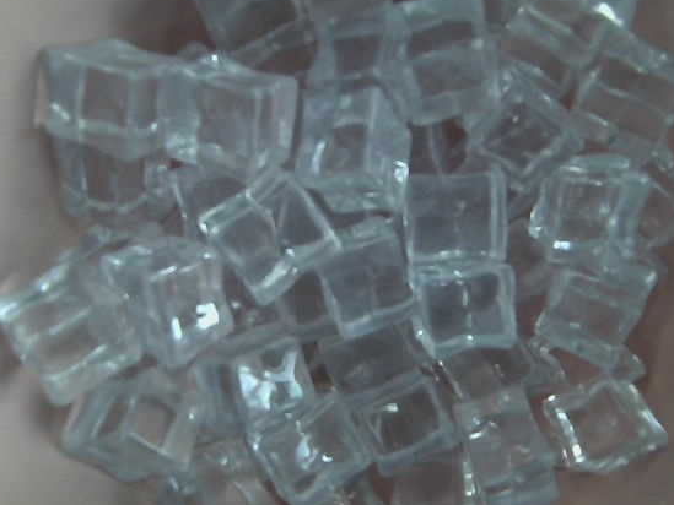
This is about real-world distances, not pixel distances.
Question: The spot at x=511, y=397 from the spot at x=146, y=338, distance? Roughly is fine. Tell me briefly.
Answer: Straight line: 98 millimeters.

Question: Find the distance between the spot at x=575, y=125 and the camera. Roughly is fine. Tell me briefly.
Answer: 140 millimeters.

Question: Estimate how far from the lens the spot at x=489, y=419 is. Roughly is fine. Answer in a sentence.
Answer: The camera is 158 millimeters from the spot at x=489, y=419.

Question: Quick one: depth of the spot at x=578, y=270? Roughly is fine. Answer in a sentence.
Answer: The spot at x=578, y=270 sits about 146 millimeters away.

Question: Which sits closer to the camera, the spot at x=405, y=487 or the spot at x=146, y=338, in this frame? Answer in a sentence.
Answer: That's the spot at x=146, y=338.

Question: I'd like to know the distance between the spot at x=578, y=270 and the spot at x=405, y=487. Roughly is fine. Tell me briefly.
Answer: ~78 millimeters

